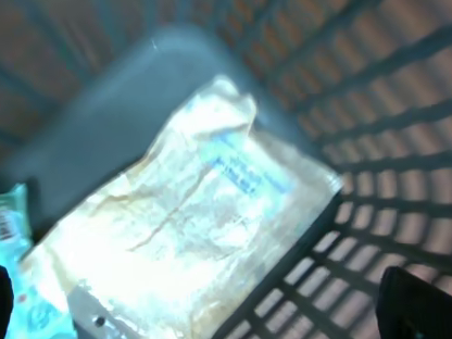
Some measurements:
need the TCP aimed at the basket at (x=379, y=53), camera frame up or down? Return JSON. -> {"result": "up"}
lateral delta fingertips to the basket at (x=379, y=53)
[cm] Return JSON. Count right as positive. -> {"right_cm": 10.2}
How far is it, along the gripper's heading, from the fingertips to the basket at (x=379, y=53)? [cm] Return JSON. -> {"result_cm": 12.2}
